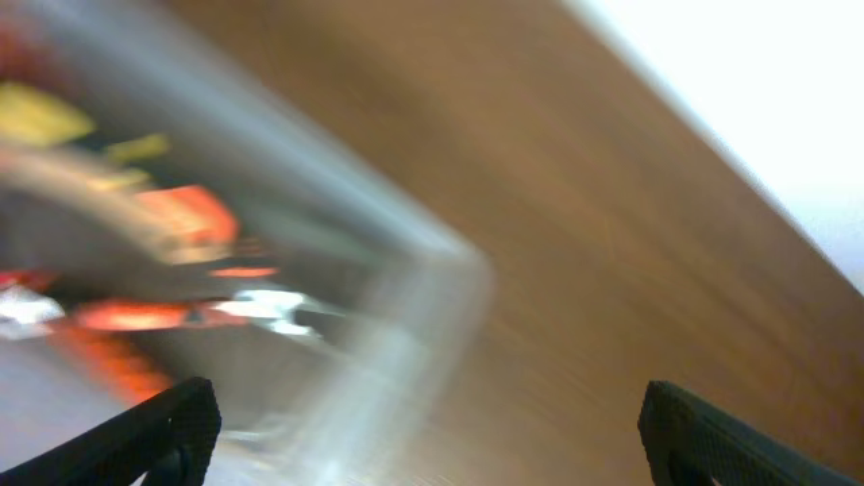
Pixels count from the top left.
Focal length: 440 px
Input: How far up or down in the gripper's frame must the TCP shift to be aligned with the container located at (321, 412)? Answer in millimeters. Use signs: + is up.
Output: -145
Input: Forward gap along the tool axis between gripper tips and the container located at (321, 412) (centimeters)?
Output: 13.7
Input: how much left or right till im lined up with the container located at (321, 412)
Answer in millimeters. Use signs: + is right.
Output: -69
